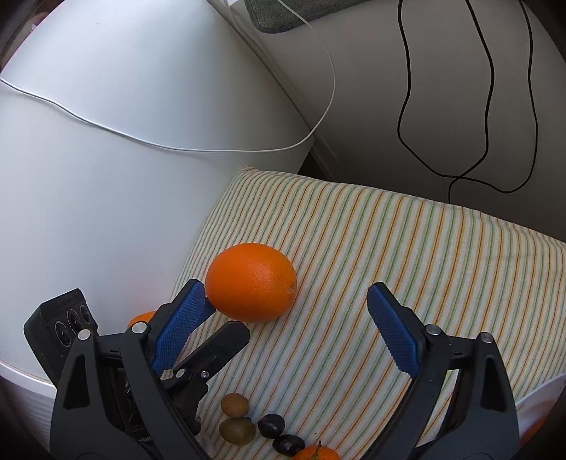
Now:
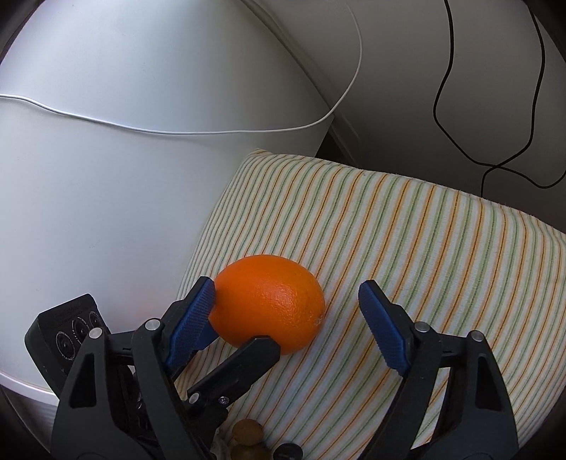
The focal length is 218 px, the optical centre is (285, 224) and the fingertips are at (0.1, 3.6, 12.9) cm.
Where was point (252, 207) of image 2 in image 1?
[242, 214]
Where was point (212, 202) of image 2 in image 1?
[207, 210]
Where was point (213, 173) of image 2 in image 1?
[208, 186]
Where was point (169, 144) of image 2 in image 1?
[171, 158]
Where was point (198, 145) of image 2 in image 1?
[196, 160]
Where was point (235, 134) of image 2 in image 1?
[228, 153]
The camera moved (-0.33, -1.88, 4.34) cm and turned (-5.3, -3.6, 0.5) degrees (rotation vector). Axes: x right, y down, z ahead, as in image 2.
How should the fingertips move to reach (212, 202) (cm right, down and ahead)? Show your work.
In image 1: (207, 210)
Lens distortion: small
Corrected for the turn = (207, 210) rotated by (5.3, 3.6, -0.5) degrees = (221, 191)
Parallax in y = 191 - 202 = -11 px
Pixels from centre = 191 - 224 = -33 px
Depth = (focal length * move down - pixels from centre * move ahead) / parallax = (218 * (-1.88) - (-33) * 4.34) / (-11) = (-409.84 - (-143.22)) / (-11) = -266.62 / (-11) = 24.2 cm
Right of the camera: about -8.5 cm
Down from the camera: about -2.5 cm
From the fingertips = (right, down, depth) - fingertips = (-8.5, -2.5, 24.2) - (0.1, 3.6, 12.9) = (-8.6, -6.1, 11.3) cm
Between the fingers? no
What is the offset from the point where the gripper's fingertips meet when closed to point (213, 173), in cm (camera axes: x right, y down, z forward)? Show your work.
In image 1: (208, 186)
Lens distortion: small
Corrected for the turn = (208, 186) rotated by (5.3, 3.6, -0.5) degrees = (221, 166)
Parallax in x = 221 - 213 = 8 px, too small to triangulate
Depth: about 22.9 cm
Right of the camera: about -8.0 cm
Down from the camera: about -5.6 cm
From the fingertips = (right, down, depth) - fingertips = (-8.0, -5.6, 22.9) - (0.1, 3.6, 12.9) = (-8.1, -9.2, 10.0) cm
Between the fingers? no
